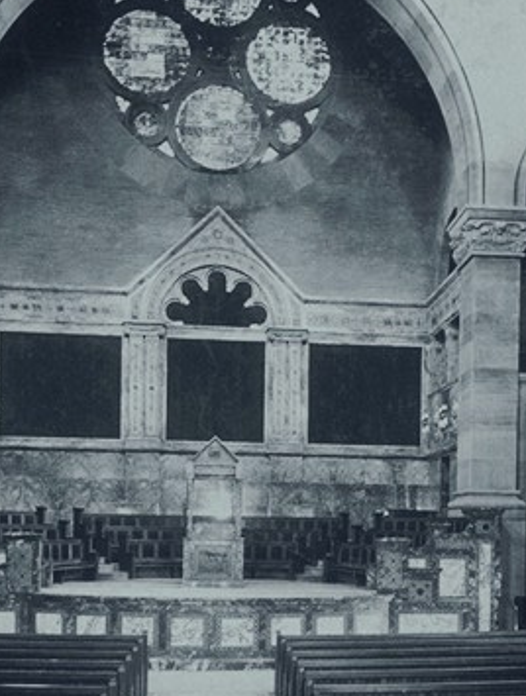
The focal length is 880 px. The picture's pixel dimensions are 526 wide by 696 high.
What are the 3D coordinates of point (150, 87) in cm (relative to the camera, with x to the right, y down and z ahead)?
(-217, -499, 1768)

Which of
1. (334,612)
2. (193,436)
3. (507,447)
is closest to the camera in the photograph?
(334,612)

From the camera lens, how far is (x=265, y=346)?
1688 centimetres

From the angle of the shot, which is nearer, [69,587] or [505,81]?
[69,587]

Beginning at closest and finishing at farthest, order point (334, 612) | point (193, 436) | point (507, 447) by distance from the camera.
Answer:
1. point (334, 612)
2. point (507, 447)
3. point (193, 436)

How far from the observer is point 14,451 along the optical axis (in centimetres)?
1599

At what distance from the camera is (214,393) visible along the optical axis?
16.7 metres

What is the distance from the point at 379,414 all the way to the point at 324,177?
479 centimetres

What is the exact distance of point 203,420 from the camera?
16.6 meters

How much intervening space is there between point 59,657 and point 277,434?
10683mm

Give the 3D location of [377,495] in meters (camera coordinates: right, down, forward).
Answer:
(2.17, 2.78, 16.31)

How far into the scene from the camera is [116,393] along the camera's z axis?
16.5m

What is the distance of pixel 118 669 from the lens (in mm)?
5515

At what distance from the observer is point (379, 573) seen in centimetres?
987

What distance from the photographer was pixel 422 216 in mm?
17542

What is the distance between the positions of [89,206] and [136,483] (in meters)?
5.35

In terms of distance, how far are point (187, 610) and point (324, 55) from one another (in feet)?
40.3

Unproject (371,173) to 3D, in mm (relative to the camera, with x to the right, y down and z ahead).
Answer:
(2141, -3379, 17644)

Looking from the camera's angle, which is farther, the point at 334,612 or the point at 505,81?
the point at 505,81

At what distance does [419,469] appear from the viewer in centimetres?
1649

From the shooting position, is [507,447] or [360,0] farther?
[360,0]

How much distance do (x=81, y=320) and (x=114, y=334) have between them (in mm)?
666

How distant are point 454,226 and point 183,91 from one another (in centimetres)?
681
